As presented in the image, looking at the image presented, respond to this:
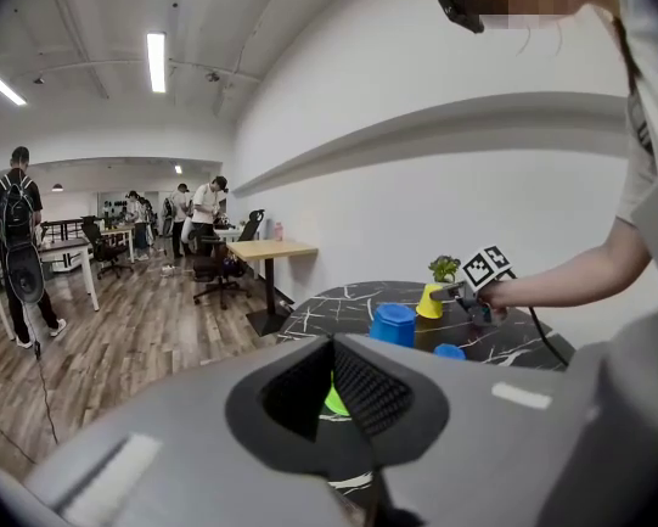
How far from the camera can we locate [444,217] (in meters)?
0.748

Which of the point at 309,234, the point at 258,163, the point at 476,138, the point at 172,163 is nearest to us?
the point at 476,138

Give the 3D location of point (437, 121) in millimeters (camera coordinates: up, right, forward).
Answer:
(656, 516, 640)

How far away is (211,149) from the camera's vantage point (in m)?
2.876

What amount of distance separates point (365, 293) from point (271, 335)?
1150 mm

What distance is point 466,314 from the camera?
492 mm

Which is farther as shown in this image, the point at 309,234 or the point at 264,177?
the point at 264,177

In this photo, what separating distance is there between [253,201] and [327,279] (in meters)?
2.028

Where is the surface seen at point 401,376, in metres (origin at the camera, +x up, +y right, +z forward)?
(-0.047, 0.030, 0.068)

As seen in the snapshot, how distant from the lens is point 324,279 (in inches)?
58.77

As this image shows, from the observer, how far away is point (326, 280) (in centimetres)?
147.2

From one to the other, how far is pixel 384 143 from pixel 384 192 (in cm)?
29.9

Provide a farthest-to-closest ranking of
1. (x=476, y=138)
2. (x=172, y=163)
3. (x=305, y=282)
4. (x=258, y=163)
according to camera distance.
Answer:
(x=172, y=163) > (x=258, y=163) > (x=305, y=282) > (x=476, y=138)

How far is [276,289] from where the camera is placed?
7.444 ft

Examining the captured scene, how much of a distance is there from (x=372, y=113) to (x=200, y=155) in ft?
12.147

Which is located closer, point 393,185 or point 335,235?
point 393,185

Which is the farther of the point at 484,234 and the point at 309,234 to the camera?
the point at 309,234

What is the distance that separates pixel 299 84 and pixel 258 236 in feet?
6.592

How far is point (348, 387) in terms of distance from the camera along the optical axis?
0.093m

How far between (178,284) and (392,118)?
3055 millimetres

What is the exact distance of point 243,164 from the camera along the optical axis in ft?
8.222

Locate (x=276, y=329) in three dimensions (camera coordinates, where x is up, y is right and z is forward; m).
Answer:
(-0.582, -0.454, 1.538)

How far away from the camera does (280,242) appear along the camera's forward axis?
65.93 inches
